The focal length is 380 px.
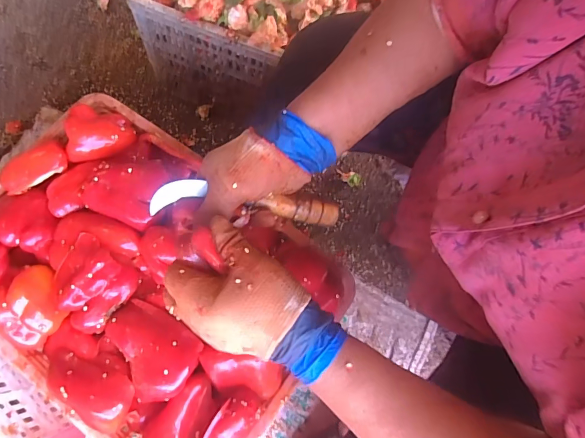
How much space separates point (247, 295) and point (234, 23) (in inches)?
20.63

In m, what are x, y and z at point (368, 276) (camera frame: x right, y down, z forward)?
(0.156, 0.120, 0.844)

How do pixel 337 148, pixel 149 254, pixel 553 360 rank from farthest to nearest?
pixel 149 254 → pixel 337 148 → pixel 553 360

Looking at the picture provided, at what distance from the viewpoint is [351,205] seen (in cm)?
88.0

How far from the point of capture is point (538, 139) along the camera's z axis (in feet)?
0.81

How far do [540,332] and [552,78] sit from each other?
14.9 cm

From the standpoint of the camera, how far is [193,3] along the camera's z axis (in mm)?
638

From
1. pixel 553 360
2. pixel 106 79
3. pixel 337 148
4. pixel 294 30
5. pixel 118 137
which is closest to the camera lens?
pixel 553 360

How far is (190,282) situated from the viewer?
0.30m

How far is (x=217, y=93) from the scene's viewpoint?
2.765 ft

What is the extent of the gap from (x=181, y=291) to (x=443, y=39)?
30.4cm

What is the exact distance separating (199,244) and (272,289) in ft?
0.23

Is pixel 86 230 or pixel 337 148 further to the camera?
pixel 86 230

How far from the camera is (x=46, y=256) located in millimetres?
488

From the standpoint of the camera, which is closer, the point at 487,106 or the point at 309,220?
the point at 487,106

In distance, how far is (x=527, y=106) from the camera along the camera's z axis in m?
0.25

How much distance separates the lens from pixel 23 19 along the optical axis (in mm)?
914

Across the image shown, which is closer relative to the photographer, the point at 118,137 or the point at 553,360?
the point at 553,360

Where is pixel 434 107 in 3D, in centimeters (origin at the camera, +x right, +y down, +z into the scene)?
(16.1, -13.0, 46.2)

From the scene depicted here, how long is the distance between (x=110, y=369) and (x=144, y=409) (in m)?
0.08

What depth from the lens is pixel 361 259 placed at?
857 mm

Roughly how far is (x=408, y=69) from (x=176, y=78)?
0.64 m

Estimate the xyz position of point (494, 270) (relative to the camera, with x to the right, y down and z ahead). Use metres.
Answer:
(0.130, 0.033, 0.271)
